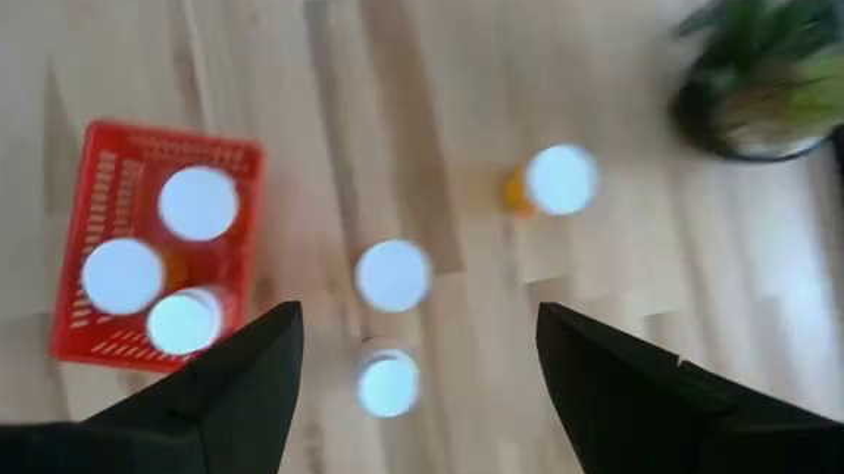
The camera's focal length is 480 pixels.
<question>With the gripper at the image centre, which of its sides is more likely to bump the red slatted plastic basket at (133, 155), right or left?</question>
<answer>Left.</answer>
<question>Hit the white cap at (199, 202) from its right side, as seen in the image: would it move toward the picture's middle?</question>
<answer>No.</answer>
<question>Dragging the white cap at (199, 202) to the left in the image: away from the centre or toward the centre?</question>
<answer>Away from the centre.</answer>
